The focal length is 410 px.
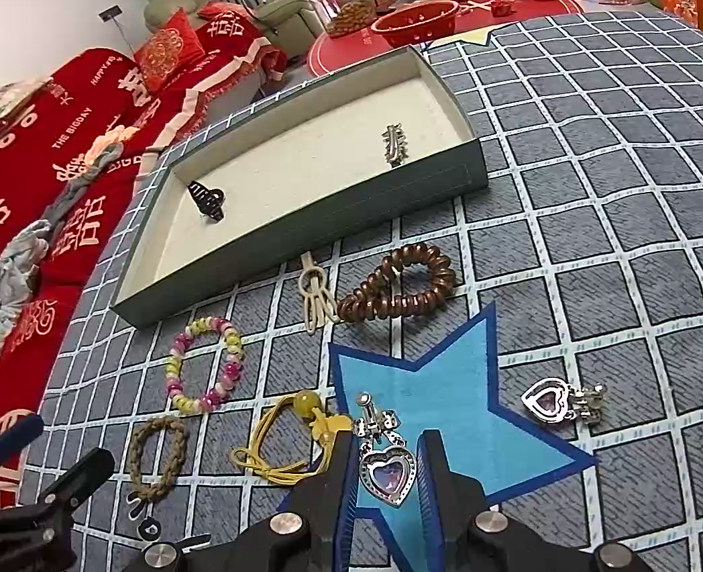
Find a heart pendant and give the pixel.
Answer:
(390, 474)

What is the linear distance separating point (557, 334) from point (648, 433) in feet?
0.196

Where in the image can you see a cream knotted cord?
[316, 293]

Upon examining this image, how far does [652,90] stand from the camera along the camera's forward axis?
23.8cm

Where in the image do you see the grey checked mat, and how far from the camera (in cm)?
(698,286), 14.4 cm

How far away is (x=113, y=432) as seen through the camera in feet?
0.844

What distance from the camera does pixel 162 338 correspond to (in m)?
0.291

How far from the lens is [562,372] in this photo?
0.154 m

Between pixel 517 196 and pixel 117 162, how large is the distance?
1323 mm

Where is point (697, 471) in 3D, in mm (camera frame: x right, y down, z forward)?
(131, 66, 103)

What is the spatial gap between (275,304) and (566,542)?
0.204 m

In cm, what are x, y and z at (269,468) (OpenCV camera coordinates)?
(-4.0, 8.5, 18.0)

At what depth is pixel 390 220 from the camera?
25.6cm

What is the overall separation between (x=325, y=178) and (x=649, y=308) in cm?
24.1

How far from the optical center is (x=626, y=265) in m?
0.167

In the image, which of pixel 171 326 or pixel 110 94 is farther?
pixel 110 94

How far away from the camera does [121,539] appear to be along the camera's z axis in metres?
0.197

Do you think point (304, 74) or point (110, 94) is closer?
point (110, 94)

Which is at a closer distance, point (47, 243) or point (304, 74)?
point (47, 243)

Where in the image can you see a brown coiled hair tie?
(396,286)

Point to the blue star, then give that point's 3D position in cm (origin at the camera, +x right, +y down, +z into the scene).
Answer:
(463, 400), at (4.8, 4.8, 16.6)

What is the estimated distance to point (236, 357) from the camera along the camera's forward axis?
233 millimetres
